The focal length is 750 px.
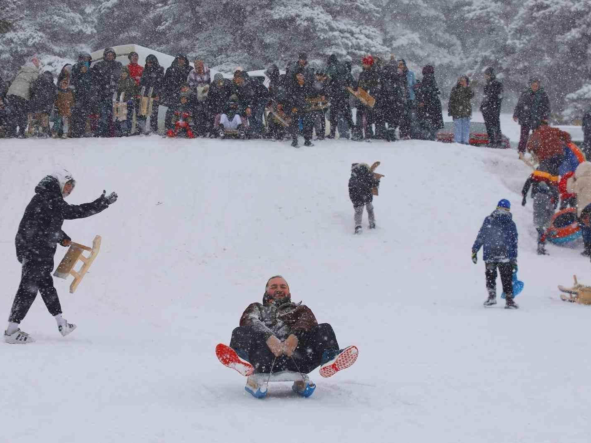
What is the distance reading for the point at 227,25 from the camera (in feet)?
107

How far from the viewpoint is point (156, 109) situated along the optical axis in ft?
63.0

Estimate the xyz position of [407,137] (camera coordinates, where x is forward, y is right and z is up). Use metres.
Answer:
(19.93, 2.97, 2.23)

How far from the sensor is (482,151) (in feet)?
63.4

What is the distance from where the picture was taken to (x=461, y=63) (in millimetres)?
48936

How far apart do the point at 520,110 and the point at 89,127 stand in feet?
36.0

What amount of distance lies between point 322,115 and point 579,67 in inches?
906

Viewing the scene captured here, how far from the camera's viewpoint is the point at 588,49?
3624cm

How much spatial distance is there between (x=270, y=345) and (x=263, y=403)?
0.45m

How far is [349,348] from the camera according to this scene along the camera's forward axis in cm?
603

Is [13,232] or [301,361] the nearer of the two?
[301,361]

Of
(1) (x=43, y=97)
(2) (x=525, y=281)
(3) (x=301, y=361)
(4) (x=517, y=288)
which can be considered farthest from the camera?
(1) (x=43, y=97)

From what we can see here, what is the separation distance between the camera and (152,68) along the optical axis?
1903cm

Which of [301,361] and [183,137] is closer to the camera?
[301,361]

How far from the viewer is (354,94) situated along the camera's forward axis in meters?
19.0

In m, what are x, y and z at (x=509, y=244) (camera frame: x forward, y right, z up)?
(11.39, 3.24, -0.36)

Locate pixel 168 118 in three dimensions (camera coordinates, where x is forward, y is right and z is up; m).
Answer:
(18.82, -3.17, 2.57)

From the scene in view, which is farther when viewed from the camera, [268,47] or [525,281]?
[268,47]

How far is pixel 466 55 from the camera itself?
170 ft

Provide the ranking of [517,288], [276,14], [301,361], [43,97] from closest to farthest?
[301,361]
[517,288]
[43,97]
[276,14]

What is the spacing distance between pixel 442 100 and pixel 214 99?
113ft

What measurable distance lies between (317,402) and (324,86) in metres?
13.6

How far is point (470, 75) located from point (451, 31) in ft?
37.0
